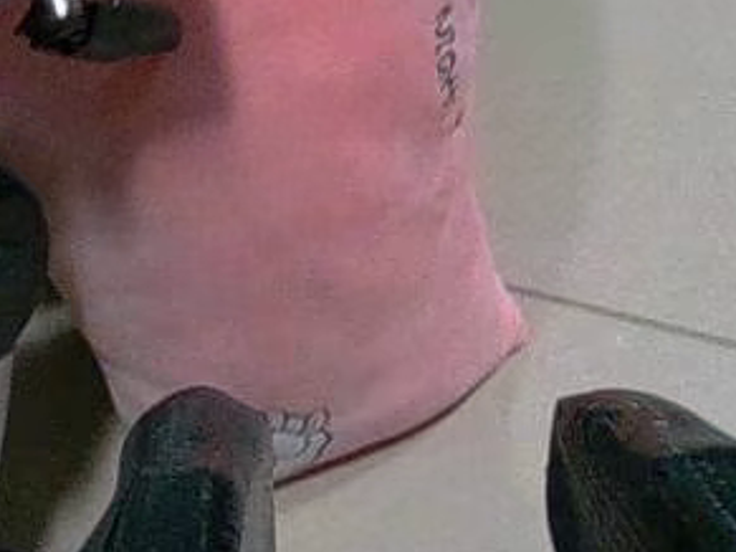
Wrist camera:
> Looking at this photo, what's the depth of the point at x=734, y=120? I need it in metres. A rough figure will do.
0.75 metres
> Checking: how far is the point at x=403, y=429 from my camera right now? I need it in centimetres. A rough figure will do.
60 centimetres
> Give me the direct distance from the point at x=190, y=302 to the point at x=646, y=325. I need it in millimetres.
323 millimetres
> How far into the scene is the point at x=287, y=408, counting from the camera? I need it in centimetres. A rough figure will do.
55 centimetres
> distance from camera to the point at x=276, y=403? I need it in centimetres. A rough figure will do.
54 centimetres
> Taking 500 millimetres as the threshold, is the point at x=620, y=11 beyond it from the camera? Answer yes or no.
yes
